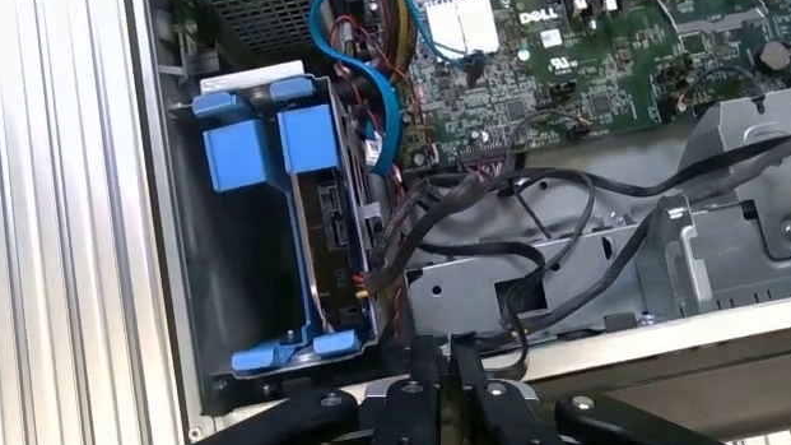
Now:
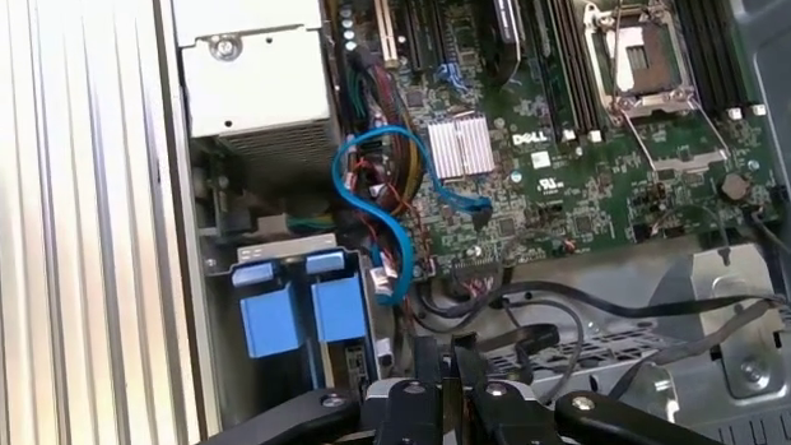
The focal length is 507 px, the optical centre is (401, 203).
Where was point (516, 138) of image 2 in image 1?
[523, 16]
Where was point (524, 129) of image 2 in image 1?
[532, 7]
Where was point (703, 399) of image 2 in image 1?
[735, 261]
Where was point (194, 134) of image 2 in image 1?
out of view
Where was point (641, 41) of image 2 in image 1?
out of view
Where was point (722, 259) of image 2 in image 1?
[756, 106]
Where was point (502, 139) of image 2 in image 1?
[508, 18]
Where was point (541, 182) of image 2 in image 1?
[553, 62]
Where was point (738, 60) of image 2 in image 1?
out of view
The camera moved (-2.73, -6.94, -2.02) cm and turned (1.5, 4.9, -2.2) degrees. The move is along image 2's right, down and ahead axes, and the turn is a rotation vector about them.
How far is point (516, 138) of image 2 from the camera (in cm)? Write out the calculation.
In image 1: (523, 16)
Lens distortion: small
Without the rotation = (523, 16) rotated by (-1.5, -4.9, 2.2) degrees = (484, 38)
Shift in y = 38 − 138 = -100 px
Pixels from centre = 38 − 203 = -165 px
Depth = (focal length × move down − pixels from centre × move ahead) ÷ shift = (507 × (-6.94) − (-165) × (-2.02)) ÷ (-100) = (-3518.58 − 333.3) ÷ (-100) = -3851.88 ÷ (-100) = 38.5 cm
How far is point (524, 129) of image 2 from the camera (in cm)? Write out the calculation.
In image 1: (532, 7)
Lens distortion: small
Without the rotation = (532, 7) rotated by (-1.5, -4.9, 2.2) degrees = (493, 30)
Shift in y = 30 − 129 = -99 px
Pixels from centre = 30 − 203 = -173 px
Depth = (focal length × move down − pixels from centre × move ahead) ÷ shift = (507 × (-6.94) − (-173) × (-2.02)) ÷ (-99) = (-3518.58 − 349.46) ÷ (-99) = -3868.04 ÷ (-99) = 39.1 cm
